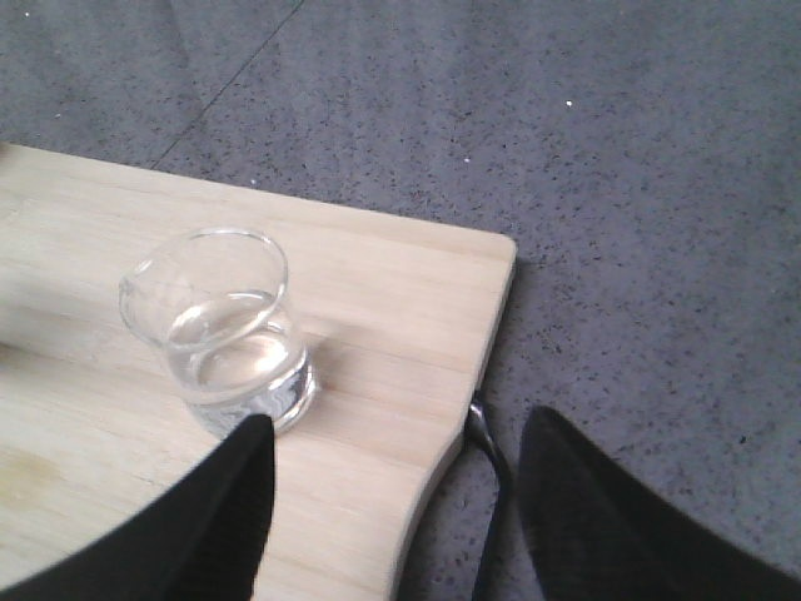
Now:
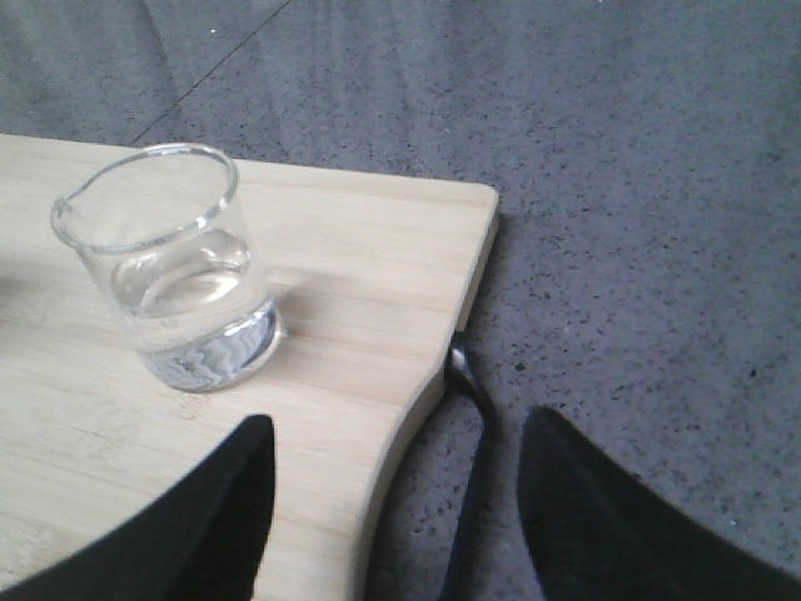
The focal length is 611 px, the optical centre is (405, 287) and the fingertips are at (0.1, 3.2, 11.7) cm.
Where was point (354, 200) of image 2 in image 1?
[381, 246]
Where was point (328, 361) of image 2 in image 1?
[358, 418]
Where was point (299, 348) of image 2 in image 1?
[332, 403]
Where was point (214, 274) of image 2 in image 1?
[260, 335]
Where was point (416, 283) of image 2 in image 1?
[438, 340]
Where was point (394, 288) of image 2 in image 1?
[419, 345]
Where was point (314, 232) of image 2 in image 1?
[343, 279]
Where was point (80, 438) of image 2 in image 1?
[138, 485]
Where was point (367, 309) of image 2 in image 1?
[393, 366]
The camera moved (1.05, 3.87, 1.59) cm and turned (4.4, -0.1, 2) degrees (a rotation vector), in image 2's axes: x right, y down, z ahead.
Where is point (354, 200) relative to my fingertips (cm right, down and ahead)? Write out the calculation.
In image 1: (381, 246)
Lens distortion: small
Corrected for the turn = (381, 246) rotated by (-4.4, 0.1, -2) degrees = (382, 294)
Shift in y = 294 - 200 = 94 px
Pixels from centre = 294 - 287 = 7 px
Depth = (focal length * move down - pixels from centre * move ahead) / shift = (611 * 3.87 - 7 * 1.59) / 94 = (2364.57 - 11.13) / 94 = 2353.44 / 94 = 25.0 cm
Right of the camera = (x - centre x) * depth / focal length = (354 - 405) * 25.0 / 611 = -2.1 cm
Down from the camera = (y - centre y) * depth / focal length = (200 - 287) * 25.0 / 611 = -3.6 cm
From the fingertips = (right, down, depth) - fingertips = (-2.1, -3.6, 25.0) - (0.1, 3.2, 11.7) = (-2.2, -6.8, 13.3) cm
Between the fingers? no
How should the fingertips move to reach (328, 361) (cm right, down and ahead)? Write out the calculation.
In image 1: (358, 418)
Lens distortion: small
Corrected for the turn = (358, 418) rotated by (-4.4, 0.1, -2) degrees = (364, 470)
Shift in y = 470 - 361 = 109 px
Pixels from centre = 470 - 287 = 183 px
Depth = (focal length * move down - pixels from centre * move ahead) / shift = (611 * 3.87 - 183 * 1.59) / 109 = (2364.57 - 290.97) / 109 = 2073.6 / 109 = 19.0 cm
Right of the camera = (x - centre x) * depth / focal length = (328 - 405) * 19.0 / 611 = -2.4 cm
Down from the camera = (y - centre y) * depth / focal length = (361 - 287) * 19.0 / 611 = 2.3 cm
From the fingertips = (right, down, depth) - fingertips = (-2.4, 2.3, 19.0) - (0.1, 3.2, 11.7) = (-2.5, -0.9, 7.3) cm
Between the fingers? no
